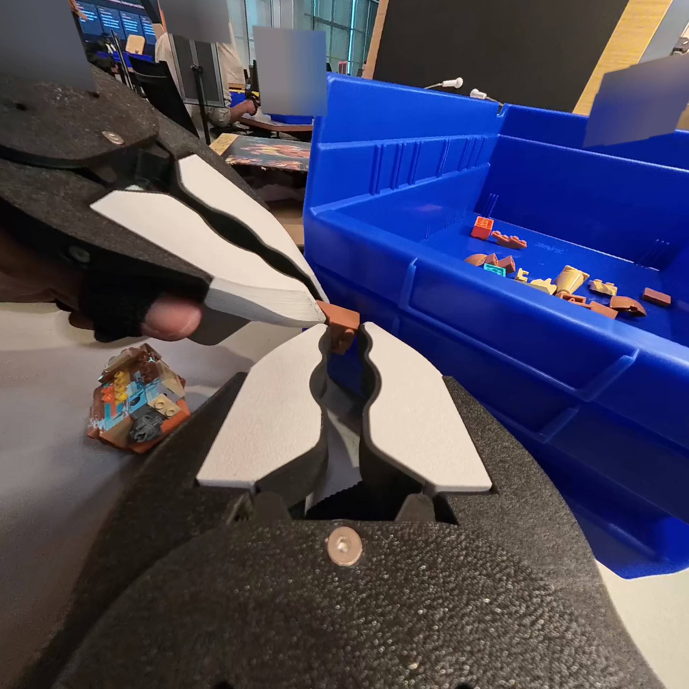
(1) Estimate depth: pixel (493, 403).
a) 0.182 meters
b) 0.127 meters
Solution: b) 0.127 meters
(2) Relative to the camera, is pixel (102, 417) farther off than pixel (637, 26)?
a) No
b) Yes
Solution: a) No
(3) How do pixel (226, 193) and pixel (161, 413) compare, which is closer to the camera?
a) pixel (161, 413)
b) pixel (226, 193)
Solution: b) pixel (226, 193)
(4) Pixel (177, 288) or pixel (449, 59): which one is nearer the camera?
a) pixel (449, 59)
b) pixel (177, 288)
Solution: b) pixel (177, 288)
